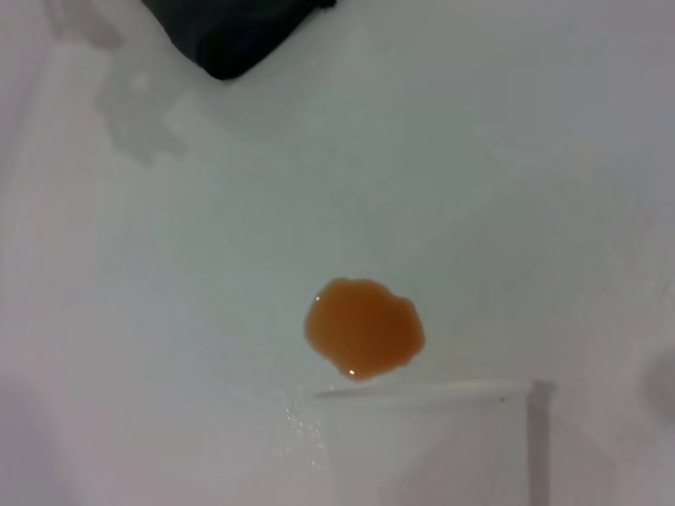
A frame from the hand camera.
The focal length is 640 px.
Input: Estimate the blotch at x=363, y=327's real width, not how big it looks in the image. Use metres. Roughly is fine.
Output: 0.05 m
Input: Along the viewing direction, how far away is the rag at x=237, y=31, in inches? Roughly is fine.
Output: 11 in
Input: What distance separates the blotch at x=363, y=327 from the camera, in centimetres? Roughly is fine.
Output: 26 cm
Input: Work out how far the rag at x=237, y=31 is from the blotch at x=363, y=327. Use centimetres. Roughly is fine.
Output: 14 cm
